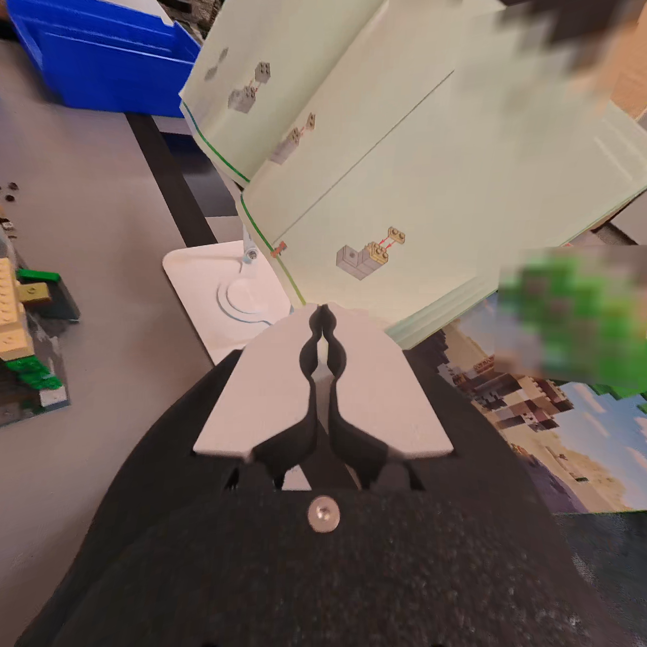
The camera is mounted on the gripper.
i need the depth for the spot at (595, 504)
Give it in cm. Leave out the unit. 19.1
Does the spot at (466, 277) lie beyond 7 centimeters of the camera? yes
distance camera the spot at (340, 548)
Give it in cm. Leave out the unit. 4.5
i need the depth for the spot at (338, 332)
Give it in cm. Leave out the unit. 10.4
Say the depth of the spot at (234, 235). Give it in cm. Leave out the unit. 46.0
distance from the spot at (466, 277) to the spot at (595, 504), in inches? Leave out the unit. 7.5
